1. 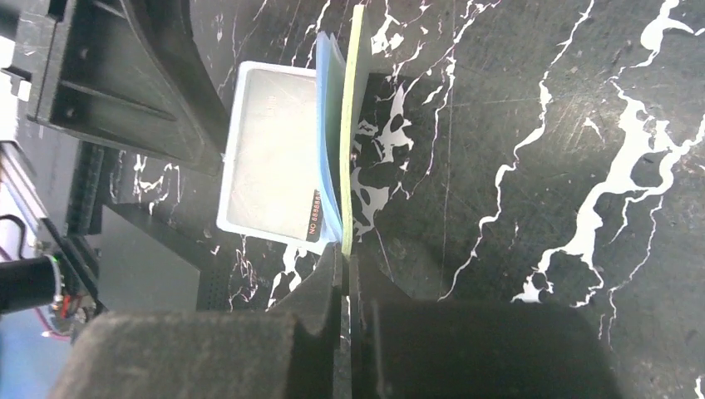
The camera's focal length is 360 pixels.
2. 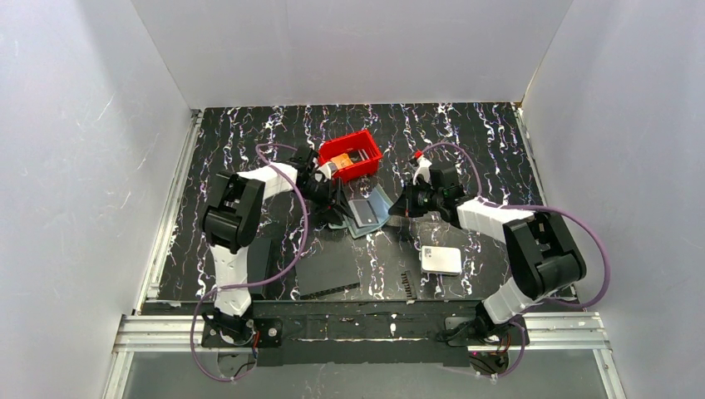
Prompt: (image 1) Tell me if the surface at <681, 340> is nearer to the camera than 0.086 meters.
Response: No.

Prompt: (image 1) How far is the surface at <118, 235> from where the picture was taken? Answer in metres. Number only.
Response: 0.319

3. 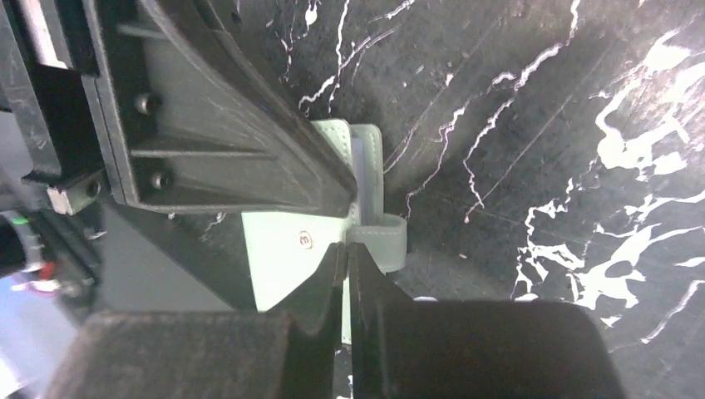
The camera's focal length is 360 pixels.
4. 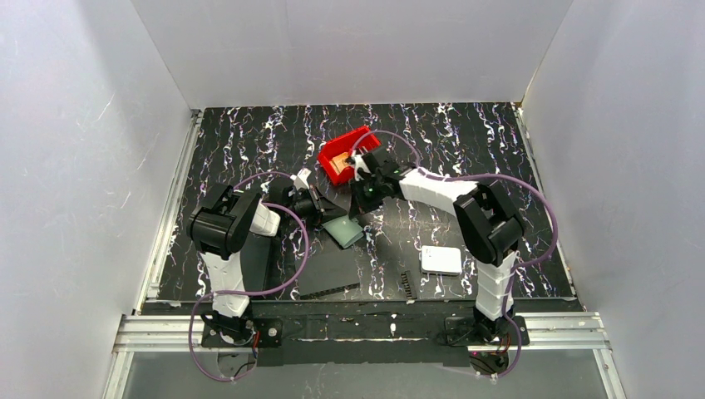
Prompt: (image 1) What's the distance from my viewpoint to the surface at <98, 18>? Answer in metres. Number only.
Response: 0.166

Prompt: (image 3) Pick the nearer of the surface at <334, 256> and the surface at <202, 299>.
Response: surface at <334, 256>

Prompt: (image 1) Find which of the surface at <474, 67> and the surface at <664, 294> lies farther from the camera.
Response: surface at <474, 67>

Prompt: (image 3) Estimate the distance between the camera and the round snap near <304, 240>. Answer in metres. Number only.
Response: 0.166

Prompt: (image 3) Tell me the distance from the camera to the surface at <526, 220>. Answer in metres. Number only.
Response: 0.145

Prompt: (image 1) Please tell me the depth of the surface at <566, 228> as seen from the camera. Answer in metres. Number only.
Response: 0.147

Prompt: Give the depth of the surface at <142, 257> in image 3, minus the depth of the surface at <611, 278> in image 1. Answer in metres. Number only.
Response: 0.108

